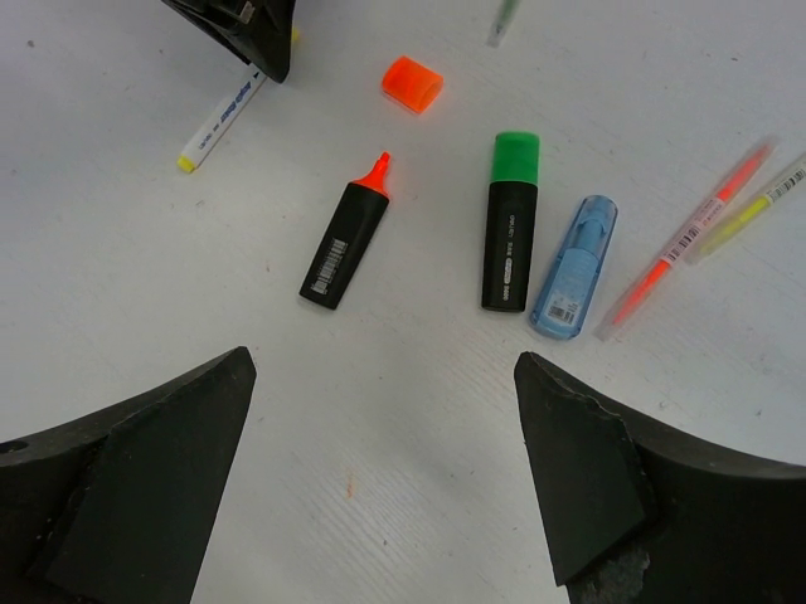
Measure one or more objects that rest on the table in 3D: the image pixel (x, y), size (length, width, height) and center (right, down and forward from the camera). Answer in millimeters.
black green highlighter: [513, 189]; [103, 27, 16]; [61, -45, 281] mm
black orange highlighter: [363, 204]; [97, 25, 16]; [-29, -42, 292] mm

